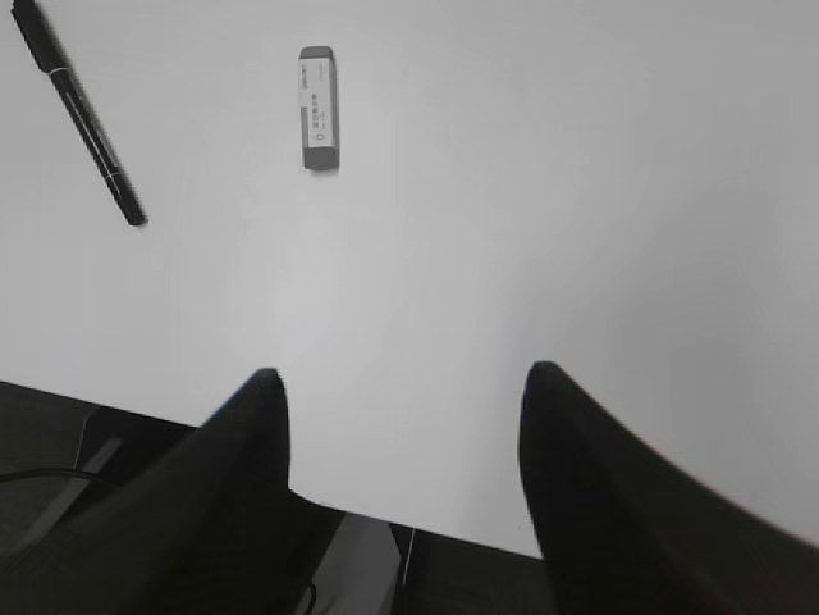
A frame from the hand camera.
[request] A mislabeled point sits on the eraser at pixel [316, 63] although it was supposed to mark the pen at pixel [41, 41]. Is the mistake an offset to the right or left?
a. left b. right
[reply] b. right
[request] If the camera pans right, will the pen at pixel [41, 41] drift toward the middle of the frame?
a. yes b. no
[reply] b. no
